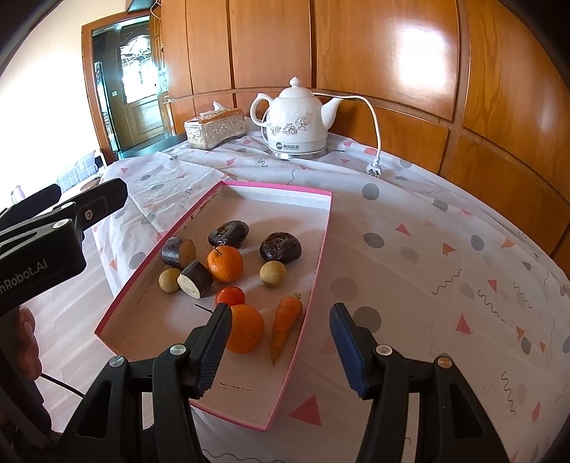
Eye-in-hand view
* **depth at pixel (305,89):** 0.401 m.
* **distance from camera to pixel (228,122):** 0.577 m.
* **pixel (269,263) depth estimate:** 0.216 m.
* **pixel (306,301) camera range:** 0.209 m.
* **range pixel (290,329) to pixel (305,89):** 0.488 m.
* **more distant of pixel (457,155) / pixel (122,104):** Pixel (122,104).
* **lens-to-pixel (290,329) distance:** 0.182 m.
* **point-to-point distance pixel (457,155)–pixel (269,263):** 0.465 m.
